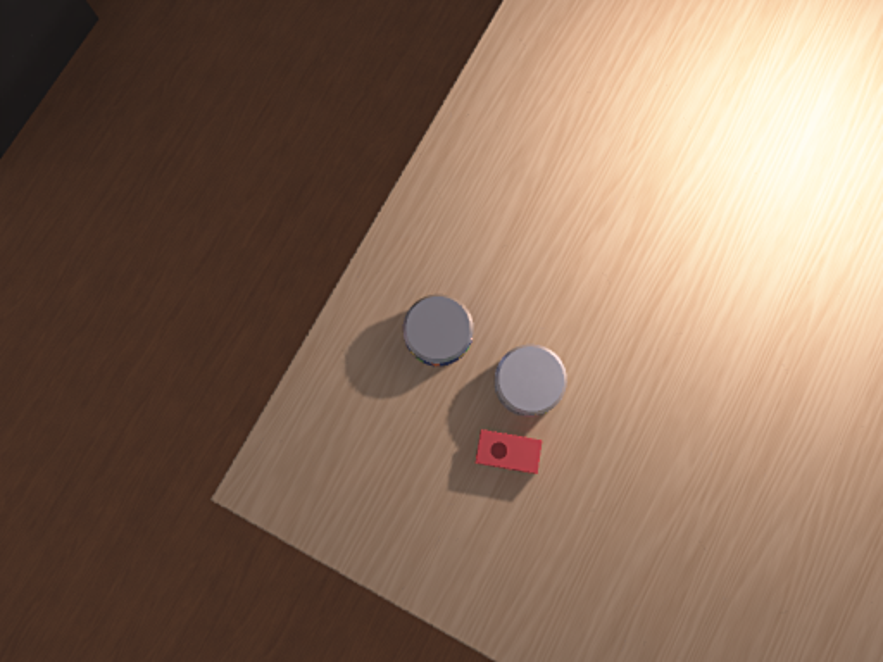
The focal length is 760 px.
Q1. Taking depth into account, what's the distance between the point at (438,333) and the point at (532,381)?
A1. 124 mm.

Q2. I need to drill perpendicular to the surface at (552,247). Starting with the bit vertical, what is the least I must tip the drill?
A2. 0°.

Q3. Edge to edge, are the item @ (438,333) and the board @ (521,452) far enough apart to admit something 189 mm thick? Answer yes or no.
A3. No.

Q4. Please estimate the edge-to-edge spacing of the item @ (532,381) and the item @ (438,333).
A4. 42 mm.

